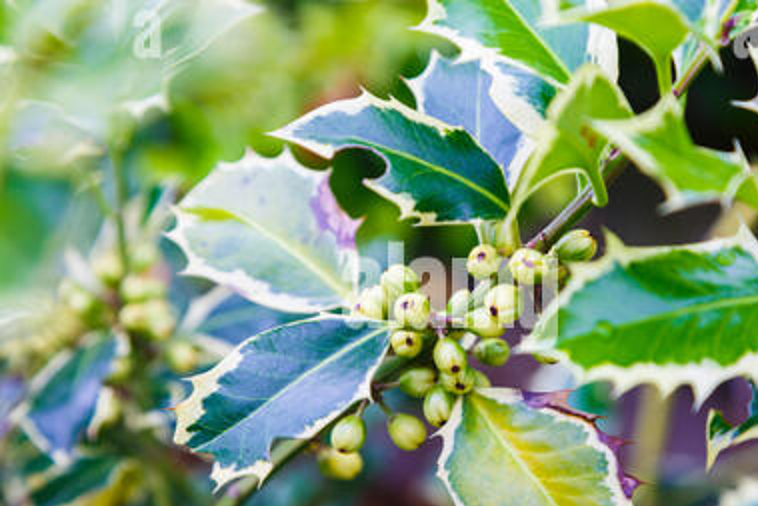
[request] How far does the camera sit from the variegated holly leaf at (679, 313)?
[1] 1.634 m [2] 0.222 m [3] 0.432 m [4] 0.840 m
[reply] 2
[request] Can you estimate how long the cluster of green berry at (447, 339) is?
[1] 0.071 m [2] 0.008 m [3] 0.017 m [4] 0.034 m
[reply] 1
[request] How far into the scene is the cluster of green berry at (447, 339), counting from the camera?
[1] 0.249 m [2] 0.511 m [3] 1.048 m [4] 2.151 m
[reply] 1
